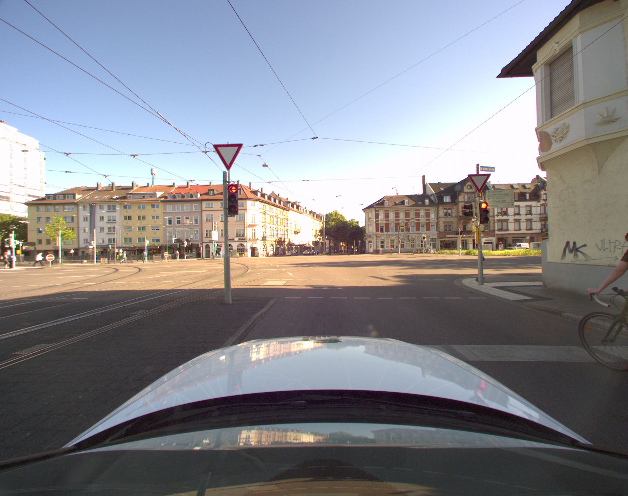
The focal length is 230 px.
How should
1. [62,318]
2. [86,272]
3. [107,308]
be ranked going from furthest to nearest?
1. [86,272]
2. [107,308]
3. [62,318]

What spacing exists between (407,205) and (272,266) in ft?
156

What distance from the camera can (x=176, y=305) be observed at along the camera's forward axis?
6.05 meters

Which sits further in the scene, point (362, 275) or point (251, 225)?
point (251, 225)

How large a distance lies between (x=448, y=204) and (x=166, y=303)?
207ft

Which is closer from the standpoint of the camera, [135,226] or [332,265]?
[332,265]

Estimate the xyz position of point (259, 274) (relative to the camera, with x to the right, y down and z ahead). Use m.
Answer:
(-3.38, 1.54, 13.43)

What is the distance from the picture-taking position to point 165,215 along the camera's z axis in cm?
5839

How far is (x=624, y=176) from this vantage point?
5.62m

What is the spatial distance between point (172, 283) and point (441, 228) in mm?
59709

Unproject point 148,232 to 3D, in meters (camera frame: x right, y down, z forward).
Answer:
(-42.26, -3.40, 58.42)

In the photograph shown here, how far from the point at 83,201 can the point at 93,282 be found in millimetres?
67549

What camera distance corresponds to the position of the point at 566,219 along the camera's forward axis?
701 centimetres

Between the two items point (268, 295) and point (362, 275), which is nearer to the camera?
point (268, 295)

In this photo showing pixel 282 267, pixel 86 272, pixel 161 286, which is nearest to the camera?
pixel 161 286

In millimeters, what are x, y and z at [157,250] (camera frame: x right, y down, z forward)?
(-43555, 1112, 63564)

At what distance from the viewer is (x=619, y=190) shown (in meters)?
5.71

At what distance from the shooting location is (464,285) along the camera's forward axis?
901cm

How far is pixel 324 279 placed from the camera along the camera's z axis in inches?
434

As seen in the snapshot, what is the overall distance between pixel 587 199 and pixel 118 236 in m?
77.3

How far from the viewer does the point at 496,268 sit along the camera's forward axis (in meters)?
14.9

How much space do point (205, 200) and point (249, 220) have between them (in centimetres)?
1193

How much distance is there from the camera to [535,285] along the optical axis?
313 inches
